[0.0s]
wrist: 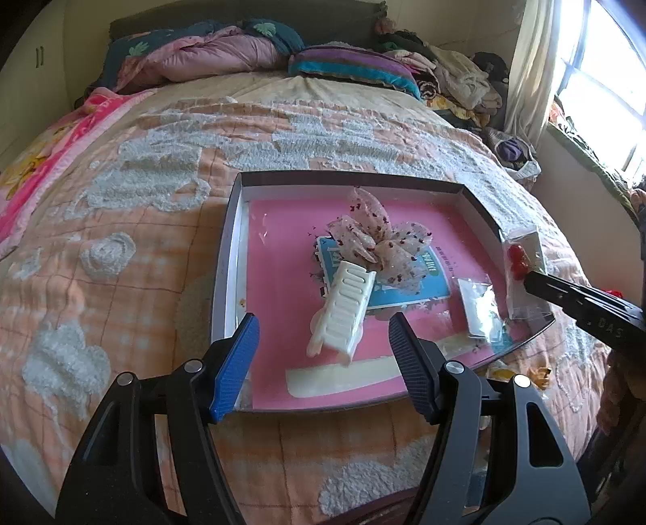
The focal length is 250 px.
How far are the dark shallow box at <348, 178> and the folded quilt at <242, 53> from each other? 1.04 metres.
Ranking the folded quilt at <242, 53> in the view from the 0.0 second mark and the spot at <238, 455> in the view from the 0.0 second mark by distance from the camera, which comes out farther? The folded quilt at <242, 53> in the view from the 0.0 second mark.
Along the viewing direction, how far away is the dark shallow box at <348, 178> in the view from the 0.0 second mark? 0.28 metres.
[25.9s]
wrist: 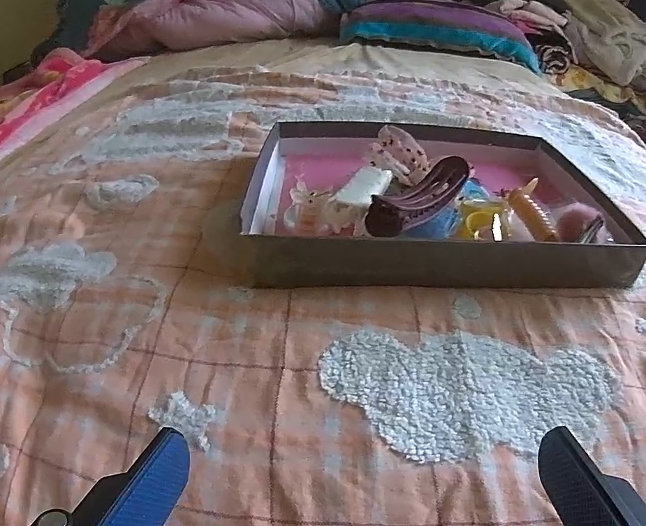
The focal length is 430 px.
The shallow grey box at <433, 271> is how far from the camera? 0.27 metres.
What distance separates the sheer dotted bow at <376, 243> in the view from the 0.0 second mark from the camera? 0.22 metres.
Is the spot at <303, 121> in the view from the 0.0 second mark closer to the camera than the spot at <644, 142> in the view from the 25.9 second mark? Yep.
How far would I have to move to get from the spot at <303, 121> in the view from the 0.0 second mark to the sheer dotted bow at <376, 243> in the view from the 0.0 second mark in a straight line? 0.36 metres.
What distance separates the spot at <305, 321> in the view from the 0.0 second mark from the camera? 0.19 metres.
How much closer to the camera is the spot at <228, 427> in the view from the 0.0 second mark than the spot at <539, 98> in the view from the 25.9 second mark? 0.60 metres.
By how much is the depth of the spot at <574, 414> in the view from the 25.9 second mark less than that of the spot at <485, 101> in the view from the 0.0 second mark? 0.96 metres.
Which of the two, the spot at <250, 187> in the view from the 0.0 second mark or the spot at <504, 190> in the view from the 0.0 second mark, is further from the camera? The spot at <504, 190> in the view from the 0.0 second mark.
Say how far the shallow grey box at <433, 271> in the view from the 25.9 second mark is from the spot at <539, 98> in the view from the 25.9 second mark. 0.66 metres.
